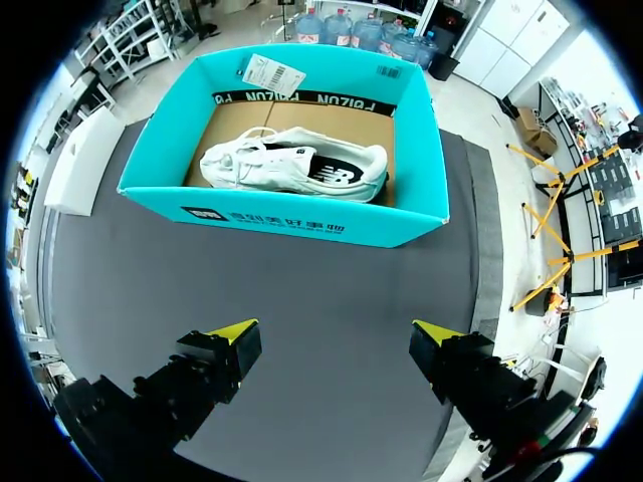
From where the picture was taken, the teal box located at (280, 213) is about 21 cm away.
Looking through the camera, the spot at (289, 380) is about 29 cm away.
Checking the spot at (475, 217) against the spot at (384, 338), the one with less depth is the spot at (384, 338).
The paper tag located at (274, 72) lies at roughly 27 cm from the camera.
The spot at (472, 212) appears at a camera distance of 36 cm.
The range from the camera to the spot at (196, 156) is 32 cm.
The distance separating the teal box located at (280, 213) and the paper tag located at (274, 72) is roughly 29 cm.
